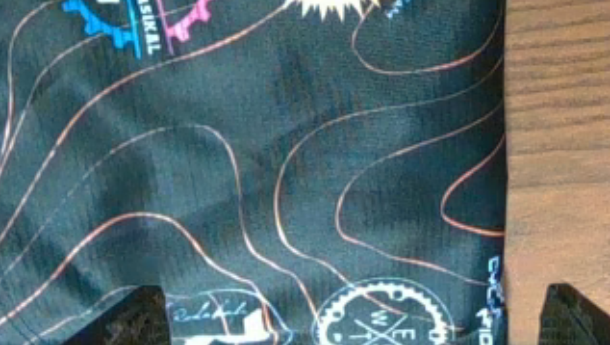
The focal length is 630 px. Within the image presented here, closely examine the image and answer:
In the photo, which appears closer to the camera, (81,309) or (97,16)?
(97,16)

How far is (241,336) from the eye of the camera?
21.5 cm

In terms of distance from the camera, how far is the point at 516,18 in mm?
176

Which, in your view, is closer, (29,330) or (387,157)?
(387,157)

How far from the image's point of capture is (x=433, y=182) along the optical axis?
0.612 ft

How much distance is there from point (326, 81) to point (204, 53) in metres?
0.034

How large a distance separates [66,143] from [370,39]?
0.093 m

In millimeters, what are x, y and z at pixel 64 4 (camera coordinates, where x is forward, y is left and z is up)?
(169, 64, 45)

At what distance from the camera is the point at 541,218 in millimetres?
206

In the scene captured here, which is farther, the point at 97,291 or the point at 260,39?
the point at 97,291

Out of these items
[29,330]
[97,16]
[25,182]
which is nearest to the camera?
[97,16]

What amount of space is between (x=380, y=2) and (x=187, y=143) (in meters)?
0.069

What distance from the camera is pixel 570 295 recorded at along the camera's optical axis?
0.093m

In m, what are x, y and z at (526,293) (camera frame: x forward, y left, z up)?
(0.220, -0.078, -0.042)

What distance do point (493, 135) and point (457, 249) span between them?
0.038m

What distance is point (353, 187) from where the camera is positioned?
0.187m

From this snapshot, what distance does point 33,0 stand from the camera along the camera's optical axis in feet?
0.555

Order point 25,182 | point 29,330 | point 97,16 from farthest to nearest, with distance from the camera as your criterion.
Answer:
point 29,330, point 25,182, point 97,16

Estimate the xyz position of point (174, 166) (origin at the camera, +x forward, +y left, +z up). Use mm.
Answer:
(188, 38, 2)

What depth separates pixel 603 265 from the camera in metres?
0.214

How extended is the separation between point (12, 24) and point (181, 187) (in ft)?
0.212

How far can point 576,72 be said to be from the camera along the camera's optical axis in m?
0.183

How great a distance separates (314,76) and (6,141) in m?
0.092
